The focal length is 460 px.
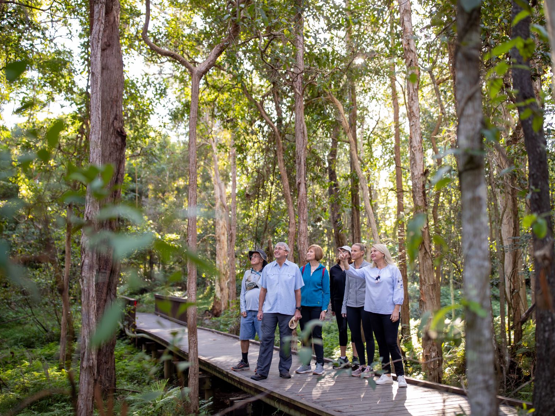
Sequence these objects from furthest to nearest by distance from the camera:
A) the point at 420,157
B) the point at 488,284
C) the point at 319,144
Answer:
1. the point at 319,144
2. the point at 420,157
3. the point at 488,284

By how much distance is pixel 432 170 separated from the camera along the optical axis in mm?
11537

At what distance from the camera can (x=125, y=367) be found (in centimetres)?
1149

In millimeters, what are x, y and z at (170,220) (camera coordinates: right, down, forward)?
(-330, 40, 1431)

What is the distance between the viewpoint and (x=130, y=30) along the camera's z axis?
505 inches

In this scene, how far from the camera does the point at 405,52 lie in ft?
28.5

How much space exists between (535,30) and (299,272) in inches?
205

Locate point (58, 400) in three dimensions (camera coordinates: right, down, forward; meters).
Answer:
(-4.04, 3.55, 8.62)

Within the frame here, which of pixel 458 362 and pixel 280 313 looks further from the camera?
pixel 458 362

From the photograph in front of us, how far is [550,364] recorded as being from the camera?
2.12 meters

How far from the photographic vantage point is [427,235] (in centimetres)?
825

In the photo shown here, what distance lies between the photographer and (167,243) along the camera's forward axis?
1.44 meters

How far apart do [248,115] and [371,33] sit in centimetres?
432

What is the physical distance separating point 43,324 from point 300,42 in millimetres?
12509

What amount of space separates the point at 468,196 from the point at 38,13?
14.9 metres

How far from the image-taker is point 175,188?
34.2 metres

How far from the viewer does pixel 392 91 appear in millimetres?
14065

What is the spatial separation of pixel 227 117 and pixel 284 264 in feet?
24.9

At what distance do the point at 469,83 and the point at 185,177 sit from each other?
30699 millimetres

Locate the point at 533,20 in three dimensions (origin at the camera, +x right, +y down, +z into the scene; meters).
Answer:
(3.55, -2.60, 6.27)

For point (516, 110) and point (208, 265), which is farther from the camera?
point (516, 110)

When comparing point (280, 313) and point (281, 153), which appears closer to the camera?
point (280, 313)

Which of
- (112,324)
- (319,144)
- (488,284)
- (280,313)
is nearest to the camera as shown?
(112,324)
